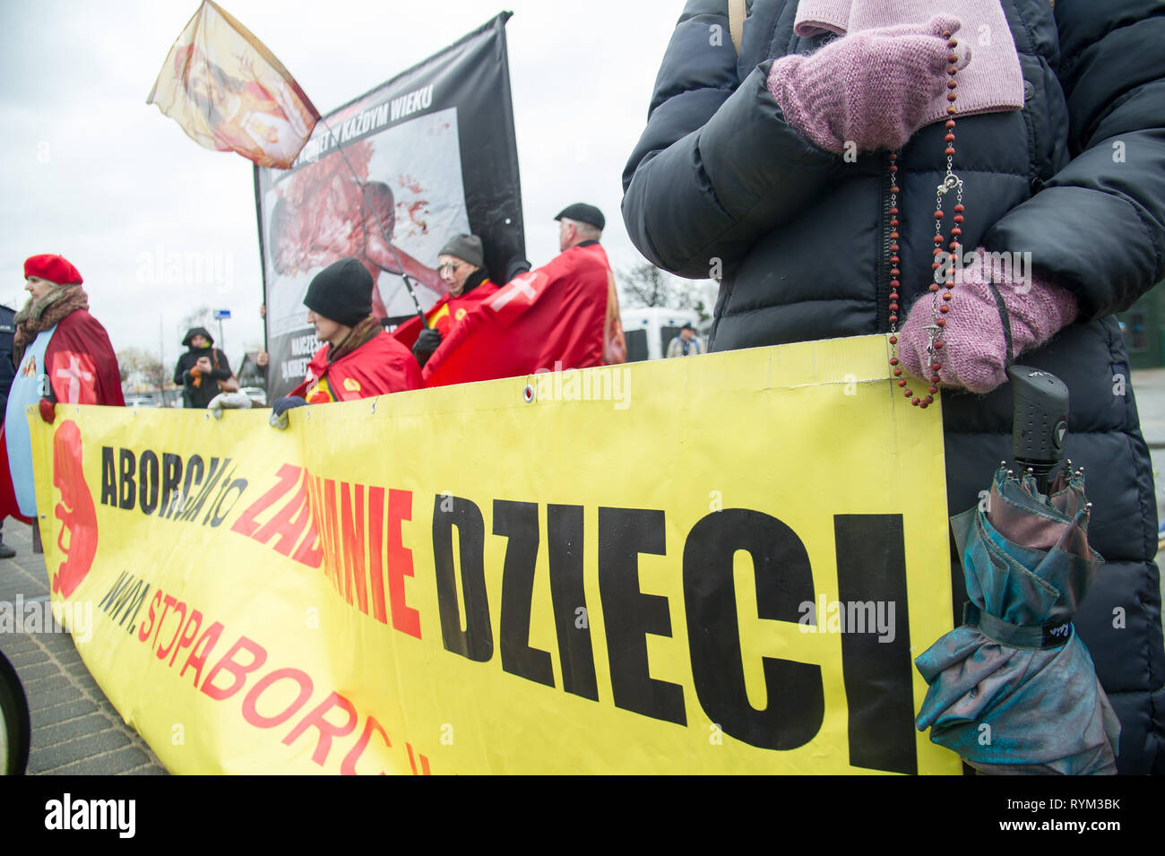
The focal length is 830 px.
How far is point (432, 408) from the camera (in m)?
1.202
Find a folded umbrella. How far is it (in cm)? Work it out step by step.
Position in the image: (1022, 637)
Edges: (1020, 773), (1026, 471)
Apparent span = sqrt((1026 - 1020)^2 + (773 - 471)^2) = 302 px
True span ≈ 23.1 cm
Distance from the camera = focal length * true span / apparent span = 830 * 23.1 / 302 = 63.5 cm
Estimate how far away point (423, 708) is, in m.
1.199
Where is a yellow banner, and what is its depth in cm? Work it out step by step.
Position in the image: (519, 574)
Edges: (57, 582), (944, 560)
Apparent span = sqrt((944 - 57)^2 + (582 - 560)^2) = 887 px
True span ≈ 109.0 cm
Distance from the camera = focal length * true span / apparent span = 830 * 109.0 / 887 = 102.0 cm
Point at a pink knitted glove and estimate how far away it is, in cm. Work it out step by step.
Position in the image: (868, 85)
Edges: (784, 113), (968, 53)
Apparent span = sqrt((968 - 784)^2 + (113 - 53)^2) = 194 px
True span ≈ 16.3 cm
Distance from the camera = focal length * true span / apparent span = 830 * 16.3 / 194 = 69.7 cm
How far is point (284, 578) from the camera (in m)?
1.508
